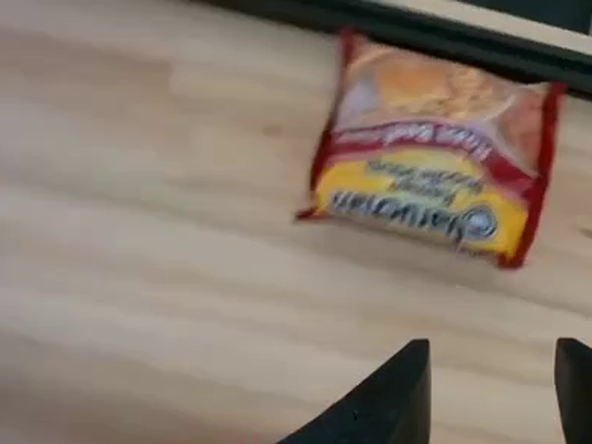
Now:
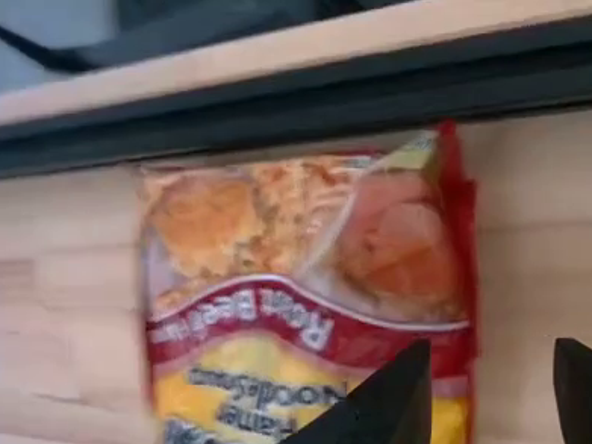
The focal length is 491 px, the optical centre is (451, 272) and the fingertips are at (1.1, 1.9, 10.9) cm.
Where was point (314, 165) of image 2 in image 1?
[487, 75]
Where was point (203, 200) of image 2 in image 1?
[414, 69]
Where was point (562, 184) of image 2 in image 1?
[583, 133]
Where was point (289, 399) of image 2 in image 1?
[455, 182]
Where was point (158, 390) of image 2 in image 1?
[328, 172]
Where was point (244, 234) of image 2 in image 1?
[435, 95]
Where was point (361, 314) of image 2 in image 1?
[507, 149]
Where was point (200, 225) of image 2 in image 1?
[405, 81]
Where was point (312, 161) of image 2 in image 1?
[485, 73]
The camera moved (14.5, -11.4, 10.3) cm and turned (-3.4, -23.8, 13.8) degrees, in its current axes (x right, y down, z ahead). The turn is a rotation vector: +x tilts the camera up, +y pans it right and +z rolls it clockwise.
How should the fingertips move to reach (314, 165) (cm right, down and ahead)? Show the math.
Match in image 1: (487, 75)
Lens distortion: small
Corrected for the turn = (487, 75) rotated by (3.4, 23.8, -13.8) degrees = (652, -13)
Shift in x = 652 - 314 = 338 px
Pixels from centre = 652 - 451 = 201 px
Depth = (focal length × move right - pixels from centre × move ahead) / shift = (491 × 14.5 - 201 × 10.3) / 338 = (7119.5 - 2070.3) / 338 = 5049.2 / 338 = 14.9 cm
Right of the camera = (x - centre x) × depth / focal length = (314 - 451) × 14.9 / 491 = -4.2 cm
Down from the camera = (y - centre y) × depth / focal length = (165 - 272) × 14.9 / 491 = -3.2 cm
Offset = (right, down, depth) - fingertips = (-4.2, -3.2, 14.9) - (1.1, 1.9, 10.9) = (-5.3, -5.1, 4.0) cm
Between the fingers? no
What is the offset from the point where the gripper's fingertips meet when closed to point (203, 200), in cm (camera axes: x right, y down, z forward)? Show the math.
Match in image 1: (414, 69)
Lens distortion: small
Corrected for the turn = (414, 69) rotated by (3.4, 23.8, -13.8) degrees = (568, 16)
Shift in x = 568 - 203 = 365 px
Pixels from centre = 568 - 451 = 117 px
Depth = (focal length × move right - pixels from centre × move ahead) / shift = (491 × 14.5 - 117 × 10.3) / 365 = (7119.5 - 1205.1) / 365 = 5914.4 / 365 = 16.2 cm
Right of the camera = (x - centre x) × depth / focal length = (203 - 451) × 16.2 / 491 = -8.2 cm
Down from the camera = (y - centre y) × depth / focal length = (200 - 272) × 16.2 / 491 = -2.4 cm
Offset = (right, down, depth) - fingertips = (-8.2, -2.4, 16.2) - (1.1, 1.9, 10.9) = (-9.3, -4.3, 5.3) cm
Between the fingers? no
